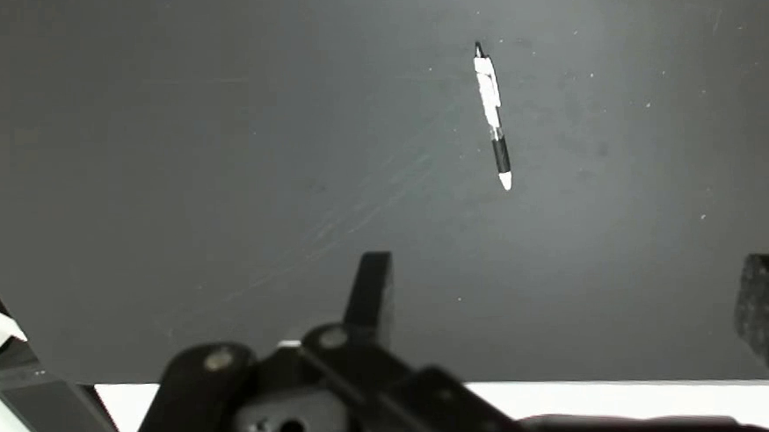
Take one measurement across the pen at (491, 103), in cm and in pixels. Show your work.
True size ≈ 14.1 cm
Endpoints: (478, 42), (510, 189)
Size in the image = √((510 − 478)² + (189 − 42)²) = 150 px
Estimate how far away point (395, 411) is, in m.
0.089
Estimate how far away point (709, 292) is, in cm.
65.5
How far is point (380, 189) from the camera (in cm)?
62.7
